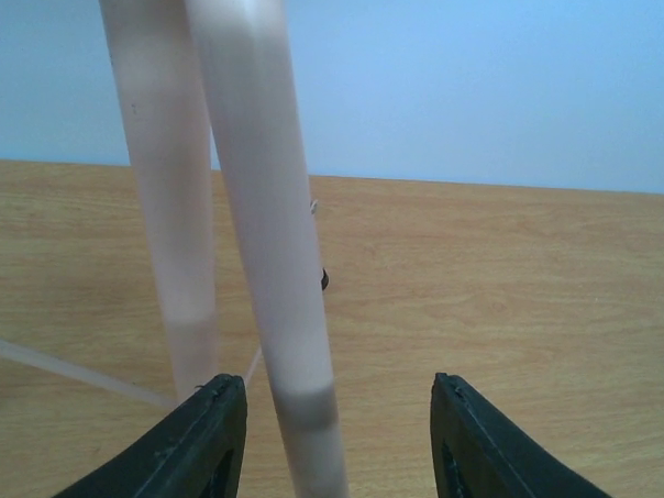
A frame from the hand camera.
When you look at this photo, can you tell me which of the two, the point at column 259, row 266 or the point at column 103, row 258, is positioned farther away from the camera that took it?
Answer: the point at column 103, row 258
I need to know: is the point at column 552, row 341 nearer the camera than the point at column 466, row 227 is? (yes/no)
Answer: yes
Check which of the point at column 347, row 140 and the point at column 622, row 449 is farther from the camera.
Answer: the point at column 347, row 140
need distance the point at column 466, row 227 to the point at column 622, row 449
Answer: 0.235m
